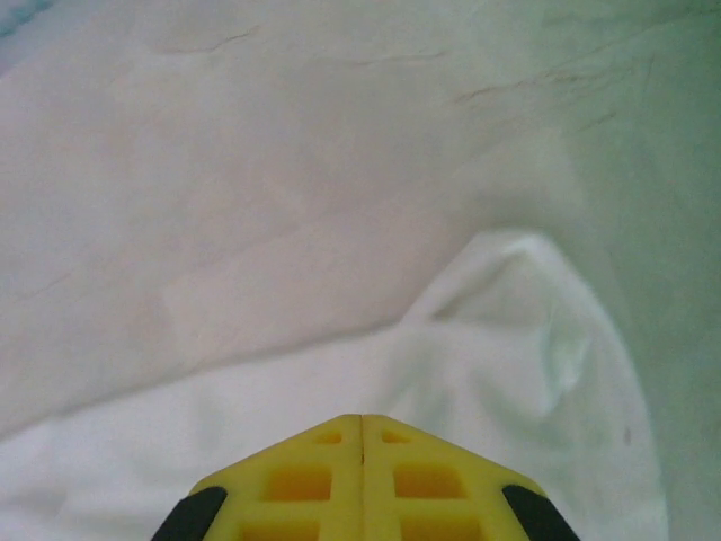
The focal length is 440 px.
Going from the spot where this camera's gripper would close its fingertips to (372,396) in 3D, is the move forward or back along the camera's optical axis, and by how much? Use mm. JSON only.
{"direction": "forward", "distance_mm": 63}

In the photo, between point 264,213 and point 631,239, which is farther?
point 264,213

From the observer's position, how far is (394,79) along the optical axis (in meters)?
0.143

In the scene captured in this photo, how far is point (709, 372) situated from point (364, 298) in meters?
0.104

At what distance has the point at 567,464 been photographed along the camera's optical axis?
0.459 feet

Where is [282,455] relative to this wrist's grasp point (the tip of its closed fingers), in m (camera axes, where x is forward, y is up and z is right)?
(-0.020, 0.005, -0.014)

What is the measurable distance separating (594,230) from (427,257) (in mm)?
50

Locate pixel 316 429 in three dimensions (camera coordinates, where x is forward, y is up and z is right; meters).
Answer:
(0.082, -0.029, -0.007)

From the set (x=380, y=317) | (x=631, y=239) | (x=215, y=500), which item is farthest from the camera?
(x=380, y=317)

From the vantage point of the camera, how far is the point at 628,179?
128 millimetres

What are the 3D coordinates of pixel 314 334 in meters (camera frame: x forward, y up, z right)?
(0.159, -0.022, -0.014)

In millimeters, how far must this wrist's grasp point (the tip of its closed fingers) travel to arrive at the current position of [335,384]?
67

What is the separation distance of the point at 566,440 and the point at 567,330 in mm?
35

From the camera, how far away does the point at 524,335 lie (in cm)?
14.0

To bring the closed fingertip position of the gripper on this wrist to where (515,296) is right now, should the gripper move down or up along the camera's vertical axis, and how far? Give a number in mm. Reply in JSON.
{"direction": "up", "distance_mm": 27}

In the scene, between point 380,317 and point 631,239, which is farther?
point 380,317

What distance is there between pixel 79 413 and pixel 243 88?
6.13 inches

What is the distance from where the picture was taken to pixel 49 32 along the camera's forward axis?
18.2cm

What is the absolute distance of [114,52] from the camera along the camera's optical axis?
0.560 ft

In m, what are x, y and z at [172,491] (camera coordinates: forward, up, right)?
(0.183, -0.092, -0.076)

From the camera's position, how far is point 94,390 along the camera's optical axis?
189mm

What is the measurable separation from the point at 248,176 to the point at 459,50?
0.270ft

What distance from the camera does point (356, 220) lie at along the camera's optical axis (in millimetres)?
151

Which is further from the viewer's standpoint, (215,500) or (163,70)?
(163,70)

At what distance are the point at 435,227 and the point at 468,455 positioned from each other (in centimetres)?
8.5

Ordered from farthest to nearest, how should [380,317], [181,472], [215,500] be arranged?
[181,472], [380,317], [215,500]

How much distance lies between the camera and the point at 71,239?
7.29 inches
